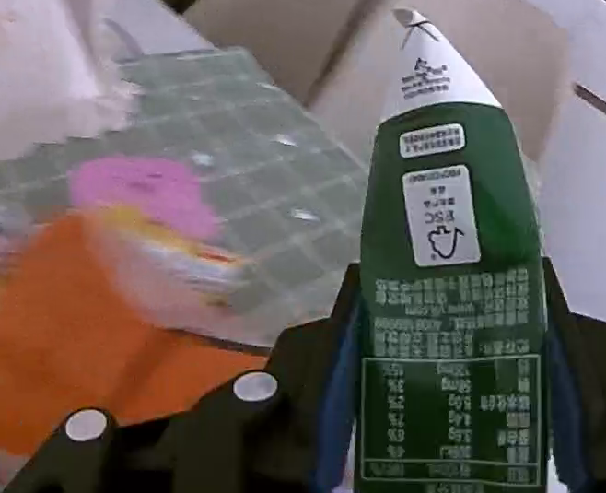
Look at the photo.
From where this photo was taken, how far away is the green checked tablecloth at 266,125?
588 mm

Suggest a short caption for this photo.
A gripper holds a printed green carton near a checked surface.

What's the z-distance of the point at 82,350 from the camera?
233 mm

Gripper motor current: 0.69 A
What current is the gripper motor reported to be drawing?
The gripper motor is drawing 0.69 A.

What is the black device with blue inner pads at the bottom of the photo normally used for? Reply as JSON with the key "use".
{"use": "gripping and holding objects"}

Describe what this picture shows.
A black gripper with blue pads holds a green and white carton with upside-down printing, with a green checked surface and blurry orange and pink items behind it.

